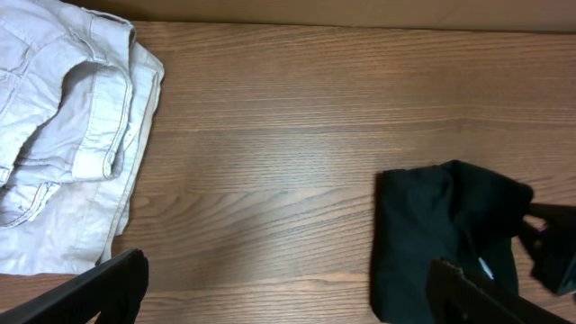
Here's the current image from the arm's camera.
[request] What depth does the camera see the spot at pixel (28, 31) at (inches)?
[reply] Around 11.3 inches.
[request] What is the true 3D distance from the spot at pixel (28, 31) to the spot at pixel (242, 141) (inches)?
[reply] The distance is about 10.0 inches.
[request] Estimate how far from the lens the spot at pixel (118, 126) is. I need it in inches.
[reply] Approximately 13.2 inches.
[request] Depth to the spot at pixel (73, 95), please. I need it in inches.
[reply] The depth is 12.5 inches.
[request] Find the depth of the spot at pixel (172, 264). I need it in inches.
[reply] Somewhere near 15.1 inches.
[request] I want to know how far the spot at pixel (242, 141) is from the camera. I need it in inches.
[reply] Roughly 16.5 inches from the viewpoint.
